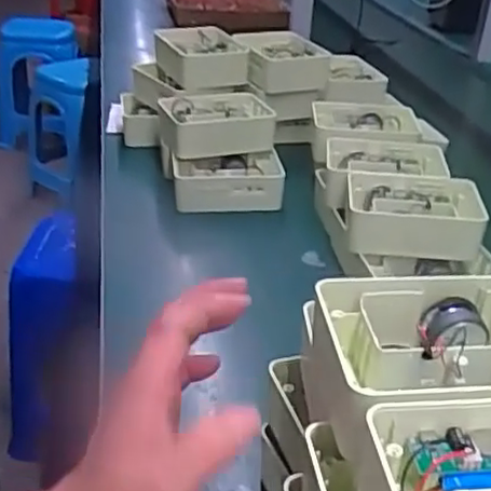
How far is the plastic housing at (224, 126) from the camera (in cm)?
98.2
